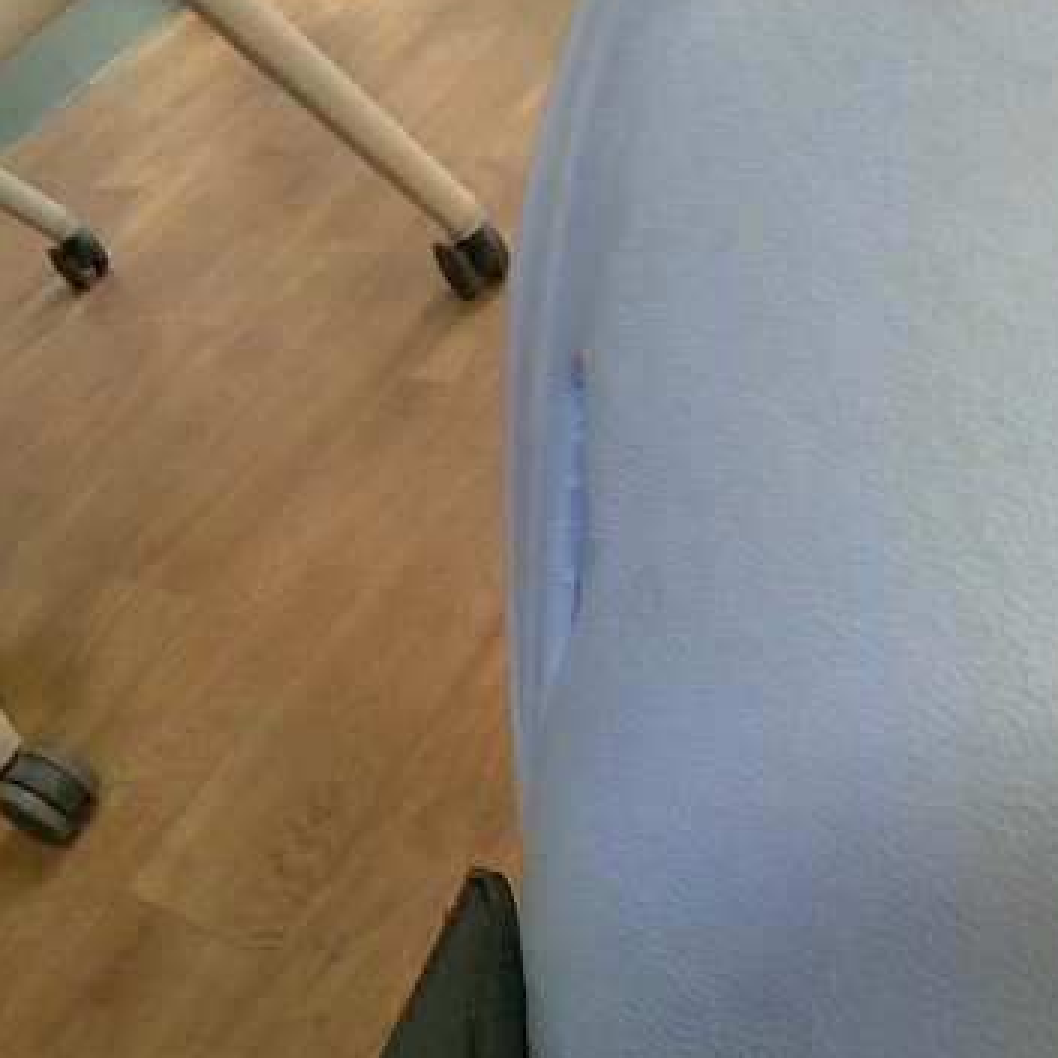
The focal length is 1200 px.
Can you estimate how wide the caster seen at (49,788) actually is? 0.054 m
